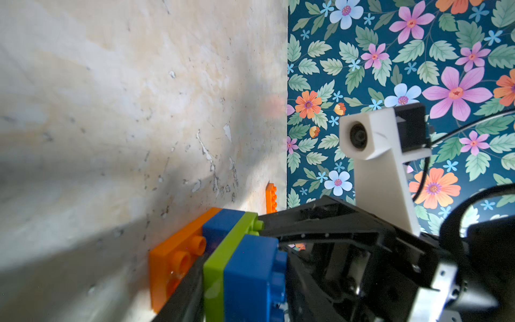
> Which direction, left or right, in the image should the orange brick near (172, 257) be carried to place it onto the block near (254, 281)?
1: right 2: left
1: right
> From the camera's view, which of right or left makes the statement 'the orange brick near (172, 257) lies to the ___ of the block near (254, 281)' true?
1: right 2: left
2: left
> Does the blue brick near (220, 224) fail to be farther from the lens than the block near (254, 281)?
1: yes 2: no
2: no
